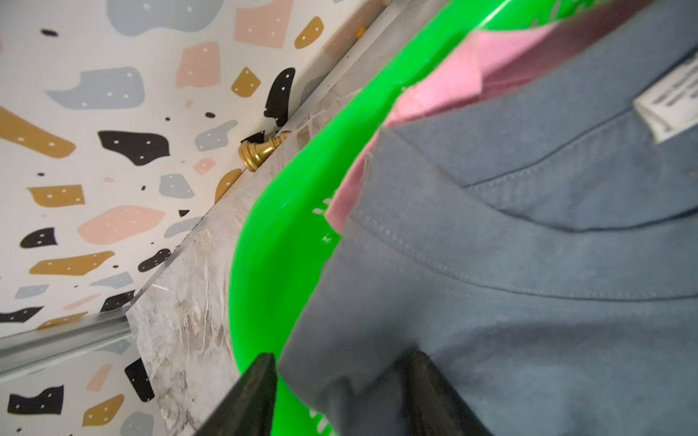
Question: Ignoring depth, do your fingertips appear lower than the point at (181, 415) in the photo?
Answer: No.

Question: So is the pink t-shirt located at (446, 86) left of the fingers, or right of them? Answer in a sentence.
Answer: To center on the pink t-shirt located at (446, 86), the arm must translate right.

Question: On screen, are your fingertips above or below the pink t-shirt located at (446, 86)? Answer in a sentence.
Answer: The fingertips appear below the pink t-shirt located at (446, 86) in the camera image.

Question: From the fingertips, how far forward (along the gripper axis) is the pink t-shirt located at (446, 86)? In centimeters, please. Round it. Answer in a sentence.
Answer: In the gripper's forward direction, the gap from the tips to the pink t-shirt located at (446, 86) measures 3cm.

